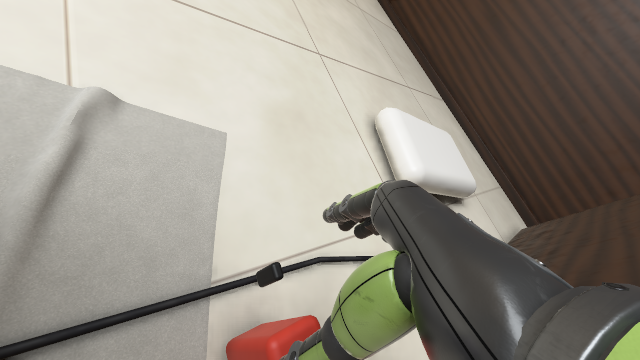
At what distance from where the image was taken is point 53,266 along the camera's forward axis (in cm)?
24.7

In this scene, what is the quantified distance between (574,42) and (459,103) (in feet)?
1.69

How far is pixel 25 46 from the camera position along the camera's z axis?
328 millimetres

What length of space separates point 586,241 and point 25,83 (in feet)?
3.61

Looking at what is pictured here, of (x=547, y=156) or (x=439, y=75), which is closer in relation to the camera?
(x=547, y=156)

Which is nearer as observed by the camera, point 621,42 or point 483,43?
point 621,42

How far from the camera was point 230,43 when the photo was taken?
580 mm

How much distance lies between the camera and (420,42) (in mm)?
1645

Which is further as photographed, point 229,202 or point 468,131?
point 468,131

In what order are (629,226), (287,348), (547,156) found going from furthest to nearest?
(547,156) → (629,226) → (287,348)

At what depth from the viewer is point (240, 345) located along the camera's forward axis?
0.26 m

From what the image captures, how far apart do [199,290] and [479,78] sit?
1694 millimetres

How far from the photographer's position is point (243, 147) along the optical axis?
1.494 feet

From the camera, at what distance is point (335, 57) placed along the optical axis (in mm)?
887

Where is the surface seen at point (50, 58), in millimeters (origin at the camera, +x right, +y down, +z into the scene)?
(-372, -168, 338)

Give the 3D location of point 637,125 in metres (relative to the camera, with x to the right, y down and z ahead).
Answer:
(1.305, -0.224, 1.008)

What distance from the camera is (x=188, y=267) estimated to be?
31.2 cm

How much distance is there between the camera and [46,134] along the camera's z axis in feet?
0.96

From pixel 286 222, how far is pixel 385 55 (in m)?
1.16

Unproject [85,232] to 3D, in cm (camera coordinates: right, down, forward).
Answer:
(-26.1, 5.8, 27.3)

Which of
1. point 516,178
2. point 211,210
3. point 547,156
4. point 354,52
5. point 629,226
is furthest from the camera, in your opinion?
point 516,178

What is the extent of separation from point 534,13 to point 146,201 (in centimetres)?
179.1

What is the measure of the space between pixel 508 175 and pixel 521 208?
19.0 centimetres
